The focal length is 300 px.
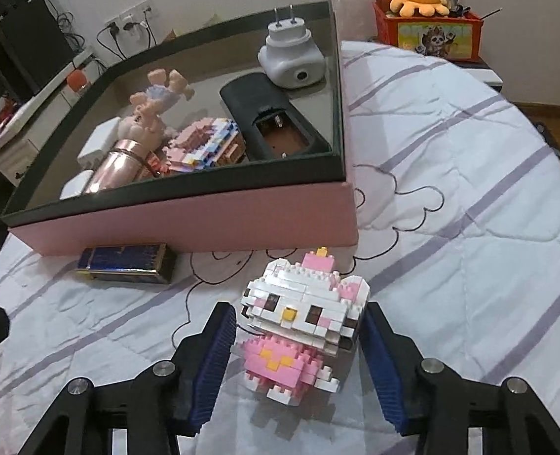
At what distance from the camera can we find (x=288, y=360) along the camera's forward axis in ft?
0.310

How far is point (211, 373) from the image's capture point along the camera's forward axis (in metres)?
0.083

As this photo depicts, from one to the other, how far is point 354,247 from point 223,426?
106 millimetres

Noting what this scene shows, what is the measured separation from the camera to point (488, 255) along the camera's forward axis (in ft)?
0.404

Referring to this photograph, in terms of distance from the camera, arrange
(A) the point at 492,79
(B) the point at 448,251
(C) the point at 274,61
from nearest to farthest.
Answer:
(B) the point at 448,251 < (C) the point at 274,61 < (A) the point at 492,79

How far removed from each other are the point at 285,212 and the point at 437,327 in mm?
85

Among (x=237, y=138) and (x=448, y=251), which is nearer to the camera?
(x=448, y=251)

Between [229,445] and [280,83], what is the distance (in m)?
0.247

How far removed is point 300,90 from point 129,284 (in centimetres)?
19.9

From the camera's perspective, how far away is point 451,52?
73.5 centimetres

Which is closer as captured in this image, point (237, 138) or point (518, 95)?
point (237, 138)

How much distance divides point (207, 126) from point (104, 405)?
0.590 ft

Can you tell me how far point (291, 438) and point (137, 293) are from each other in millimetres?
121

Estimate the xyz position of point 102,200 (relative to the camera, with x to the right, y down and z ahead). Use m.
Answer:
(-0.095, -0.015, 0.143)

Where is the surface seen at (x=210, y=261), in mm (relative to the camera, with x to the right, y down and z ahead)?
(-39, 19, 168)

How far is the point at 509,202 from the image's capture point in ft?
0.439

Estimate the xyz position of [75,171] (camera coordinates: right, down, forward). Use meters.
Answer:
(-0.221, -0.060, 0.270)

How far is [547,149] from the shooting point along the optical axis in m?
0.148

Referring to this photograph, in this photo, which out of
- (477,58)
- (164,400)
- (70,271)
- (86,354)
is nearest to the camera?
(164,400)

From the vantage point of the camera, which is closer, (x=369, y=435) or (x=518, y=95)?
(x=369, y=435)

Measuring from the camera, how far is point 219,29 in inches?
10.54

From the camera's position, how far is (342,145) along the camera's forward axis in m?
0.111

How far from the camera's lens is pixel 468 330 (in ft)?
0.355
